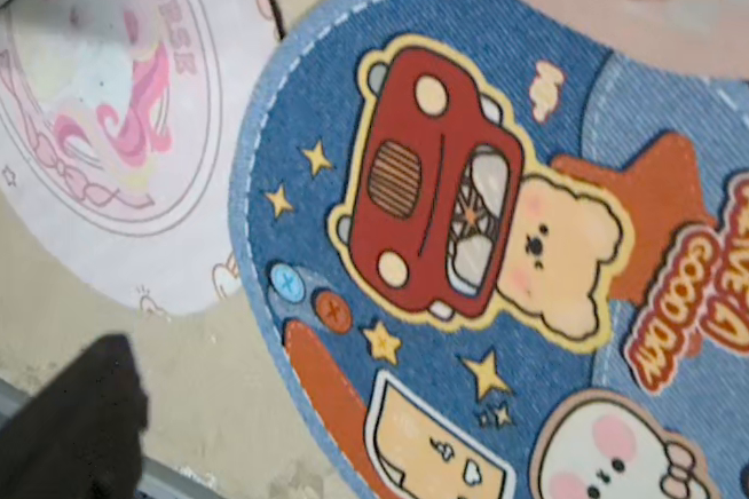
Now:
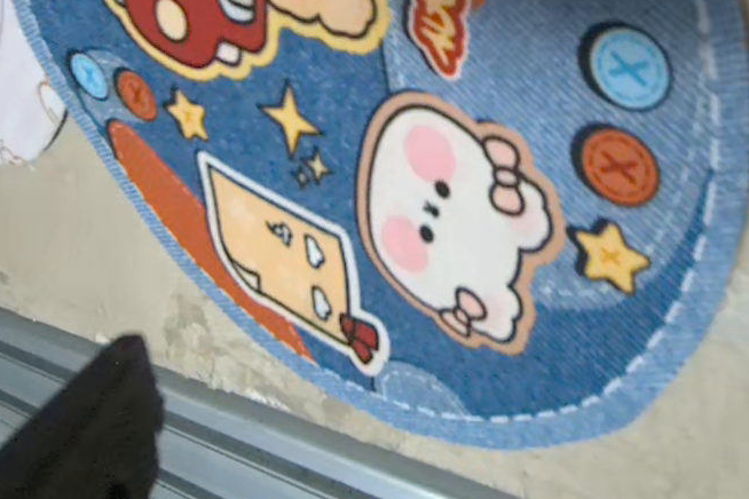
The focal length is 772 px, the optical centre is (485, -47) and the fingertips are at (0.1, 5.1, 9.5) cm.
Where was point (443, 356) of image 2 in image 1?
out of view
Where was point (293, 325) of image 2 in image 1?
out of view
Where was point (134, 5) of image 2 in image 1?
[358, 247]
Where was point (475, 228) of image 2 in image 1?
out of view
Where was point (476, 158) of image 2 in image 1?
[656, 453]
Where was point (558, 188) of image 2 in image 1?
[722, 493]
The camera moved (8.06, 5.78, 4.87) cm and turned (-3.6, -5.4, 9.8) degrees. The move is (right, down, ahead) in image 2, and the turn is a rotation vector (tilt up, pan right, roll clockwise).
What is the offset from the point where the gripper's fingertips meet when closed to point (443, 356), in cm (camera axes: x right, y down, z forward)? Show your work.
Same point in image 1: out of view, so can't triangulate
Depth ≈ 16.8 cm
Right of the camera ≈ -0.9 cm
Down from the camera ≈ 8.2 cm
Offset = (right, down, depth) - fingertips = (-0.9, 8.2, 16.8) - (0.1, 5.1, 9.5) = (-1.0, 3.1, 7.3) cm
Between the fingers? no
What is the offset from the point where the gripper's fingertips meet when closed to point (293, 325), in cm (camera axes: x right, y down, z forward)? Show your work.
Same point in image 1: out of view, so can't triangulate
Depth ≈ 19.5 cm
Right of the camera ≈ -4.9 cm
Down from the camera ≈ 8.8 cm
Offset = (right, down, depth) - fingertips = (-4.9, 8.8, 19.5) - (0.1, 5.1, 9.5) = (-5.0, 3.7, 10.0) cm
Between the fingers? no
